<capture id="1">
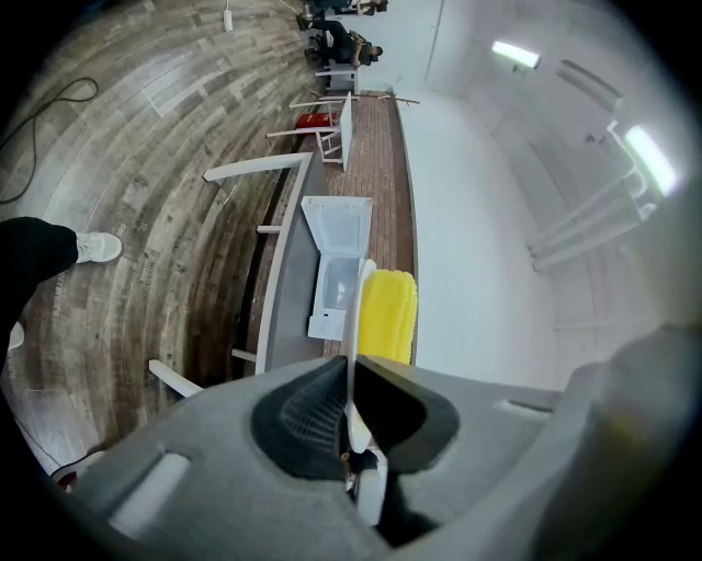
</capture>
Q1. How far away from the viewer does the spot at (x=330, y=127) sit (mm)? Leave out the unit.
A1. 1197

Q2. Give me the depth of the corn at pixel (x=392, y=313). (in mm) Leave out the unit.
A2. 135

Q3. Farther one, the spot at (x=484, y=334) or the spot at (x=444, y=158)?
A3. spot at (x=444, y=158)

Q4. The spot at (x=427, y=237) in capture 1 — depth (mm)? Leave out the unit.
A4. 1261

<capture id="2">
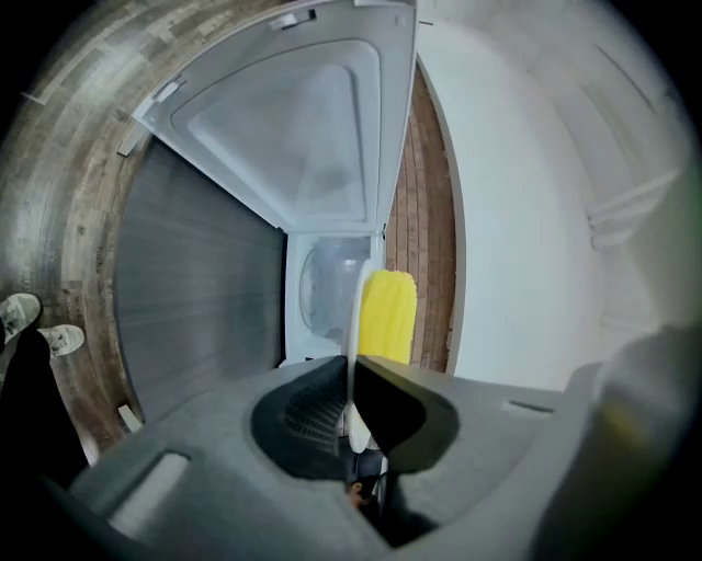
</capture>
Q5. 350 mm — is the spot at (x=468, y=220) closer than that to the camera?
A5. no

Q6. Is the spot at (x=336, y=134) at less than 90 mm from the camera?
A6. no

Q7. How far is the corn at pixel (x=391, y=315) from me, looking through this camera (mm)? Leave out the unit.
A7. 134

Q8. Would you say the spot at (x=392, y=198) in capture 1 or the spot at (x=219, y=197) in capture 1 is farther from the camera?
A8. spot at (x=392, y=198) in capture 1

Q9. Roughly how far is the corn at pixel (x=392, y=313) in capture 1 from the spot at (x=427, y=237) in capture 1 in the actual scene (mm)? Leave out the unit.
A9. 1328

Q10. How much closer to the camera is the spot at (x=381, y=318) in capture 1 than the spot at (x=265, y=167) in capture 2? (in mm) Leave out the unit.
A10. 32

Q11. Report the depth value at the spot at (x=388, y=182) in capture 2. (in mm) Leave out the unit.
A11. 189

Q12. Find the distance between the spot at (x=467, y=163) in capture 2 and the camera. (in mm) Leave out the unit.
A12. 662

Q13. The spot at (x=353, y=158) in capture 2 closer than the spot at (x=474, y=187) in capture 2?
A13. yes

